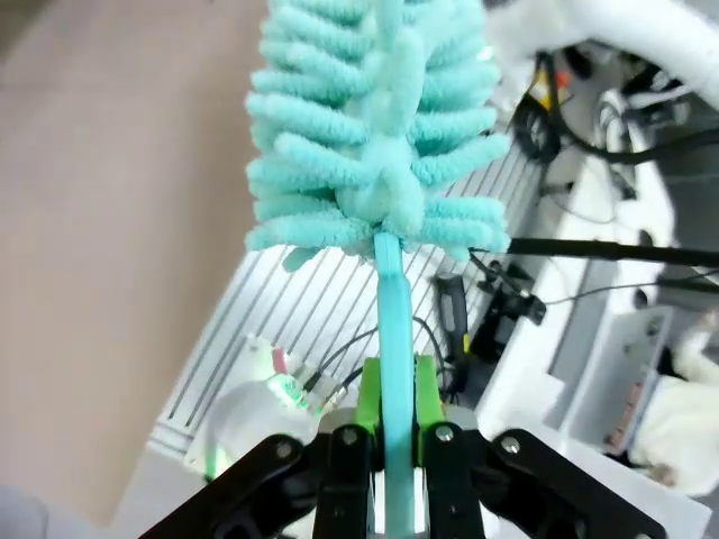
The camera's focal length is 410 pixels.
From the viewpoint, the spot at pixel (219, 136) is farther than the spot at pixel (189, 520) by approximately 35 centimeters.
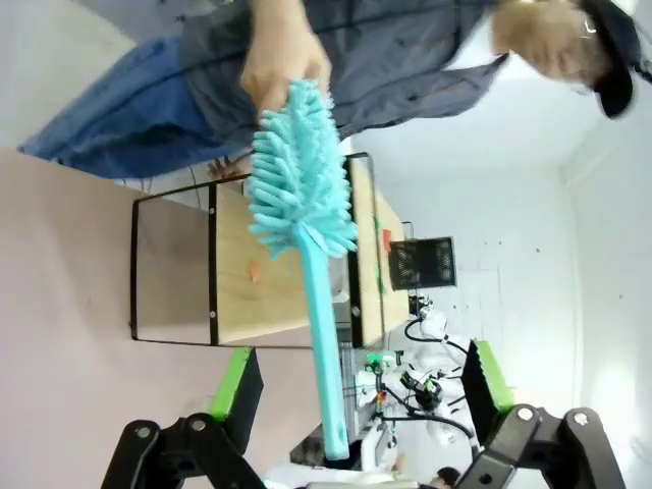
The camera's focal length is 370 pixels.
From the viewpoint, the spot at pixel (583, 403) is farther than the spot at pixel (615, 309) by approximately 53 centimeters.
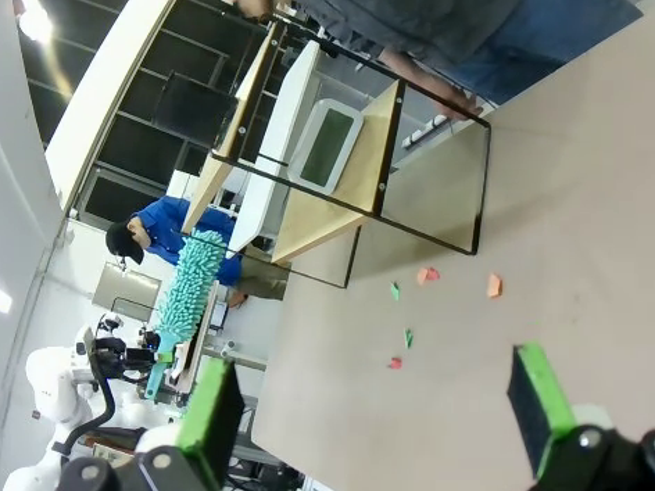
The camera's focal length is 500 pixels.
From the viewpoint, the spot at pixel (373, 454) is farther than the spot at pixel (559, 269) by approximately 21 centimeters.
